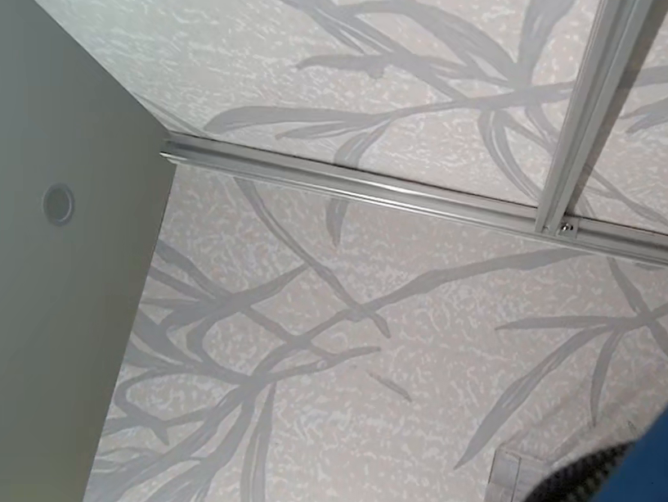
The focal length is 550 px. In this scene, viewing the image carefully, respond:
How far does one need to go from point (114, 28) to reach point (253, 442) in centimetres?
47.5

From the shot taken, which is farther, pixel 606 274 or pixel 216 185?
pixel 216 185

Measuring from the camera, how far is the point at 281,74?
658mm

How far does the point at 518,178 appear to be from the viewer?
26.89 inches

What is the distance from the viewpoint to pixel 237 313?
838 millimetres

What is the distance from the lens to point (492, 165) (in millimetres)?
678

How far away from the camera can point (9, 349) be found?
2123 millimetres

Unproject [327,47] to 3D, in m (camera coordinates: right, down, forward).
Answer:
(0.002, -0.177, 0.583)

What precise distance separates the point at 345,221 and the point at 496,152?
262 mm

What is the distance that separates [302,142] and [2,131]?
5.004 feet

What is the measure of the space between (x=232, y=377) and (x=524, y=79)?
0.537 metres

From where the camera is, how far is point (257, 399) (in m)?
0.798

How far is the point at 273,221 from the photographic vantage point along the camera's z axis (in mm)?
861

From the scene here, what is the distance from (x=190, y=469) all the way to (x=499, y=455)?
1.384 feet

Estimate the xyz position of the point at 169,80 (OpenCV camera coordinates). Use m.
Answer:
(-0.176, -0.177, 0.751)

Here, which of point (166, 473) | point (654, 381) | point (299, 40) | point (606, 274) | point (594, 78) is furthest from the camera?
point (166, 473)

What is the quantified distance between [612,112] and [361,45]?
24.4 centimetres

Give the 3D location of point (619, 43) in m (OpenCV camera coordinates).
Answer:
(0.197, -0.135, 0.371)

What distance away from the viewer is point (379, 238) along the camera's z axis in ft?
2.676

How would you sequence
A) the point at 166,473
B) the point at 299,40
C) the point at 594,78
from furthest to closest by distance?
the point at 166,473
the point at 299,40
the point at 594,78

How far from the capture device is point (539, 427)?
0.690 m

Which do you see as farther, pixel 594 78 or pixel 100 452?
pixel 100 452

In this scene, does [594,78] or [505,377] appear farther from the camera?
[505,377]
